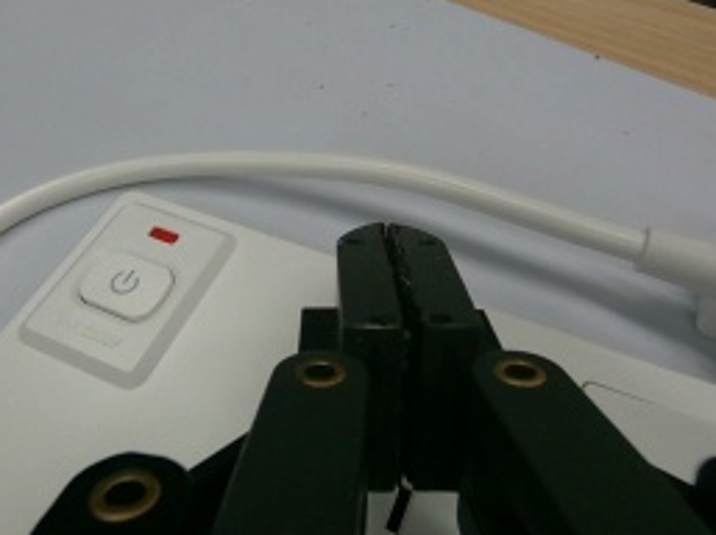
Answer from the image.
1. Moving the power strip away from the photo's centre by pulling: which side is the puller on, right or left?
A: right B: left
B
2. Would rotating the camera to the left push the power strip further from the centre of view?
A: no B: yes
A
